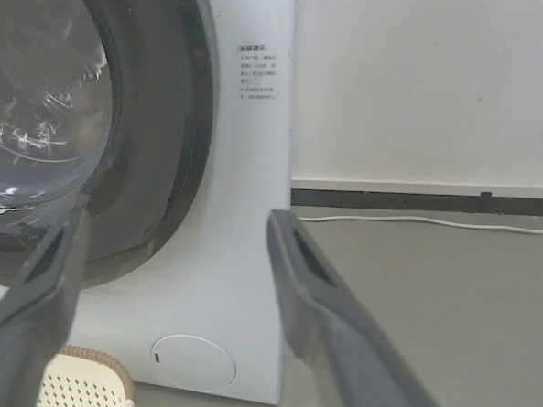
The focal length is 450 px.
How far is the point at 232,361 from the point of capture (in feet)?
1.86

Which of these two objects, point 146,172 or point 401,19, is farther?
point 401,19

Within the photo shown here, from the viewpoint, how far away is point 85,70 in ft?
1.34

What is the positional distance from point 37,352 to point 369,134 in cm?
95.1

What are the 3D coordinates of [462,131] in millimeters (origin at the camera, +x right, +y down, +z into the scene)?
(357, -140, 958)

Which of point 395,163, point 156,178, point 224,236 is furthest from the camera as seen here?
point 395,163

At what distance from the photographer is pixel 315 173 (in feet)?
3.40

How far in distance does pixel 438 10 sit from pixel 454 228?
426mm

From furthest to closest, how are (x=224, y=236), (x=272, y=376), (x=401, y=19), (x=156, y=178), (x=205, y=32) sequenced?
(x=401, y=19)
(x=272, y=376)
(x=224, y=236)
(x=156, y=178)
(x=205, y=32)

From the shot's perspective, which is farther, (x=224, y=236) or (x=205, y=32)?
(x=224, y=236)

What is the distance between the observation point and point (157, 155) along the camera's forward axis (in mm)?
369

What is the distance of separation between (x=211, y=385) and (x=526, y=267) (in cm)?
62.6

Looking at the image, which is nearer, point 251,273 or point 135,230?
point 135,230

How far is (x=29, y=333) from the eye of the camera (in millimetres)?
71

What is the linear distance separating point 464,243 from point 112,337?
0.71 meters

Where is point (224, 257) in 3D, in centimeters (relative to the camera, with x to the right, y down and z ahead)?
(-5.0, 5.7, 47.9)

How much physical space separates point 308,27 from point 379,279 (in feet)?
1.58

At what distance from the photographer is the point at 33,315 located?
0.07 m

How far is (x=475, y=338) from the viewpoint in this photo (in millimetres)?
767

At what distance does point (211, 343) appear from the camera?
1.816 ft

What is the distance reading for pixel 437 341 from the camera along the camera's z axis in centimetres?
75.9

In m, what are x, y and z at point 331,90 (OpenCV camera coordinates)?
(0.113, -0.225, 0.935)

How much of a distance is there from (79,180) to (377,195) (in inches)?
28.28
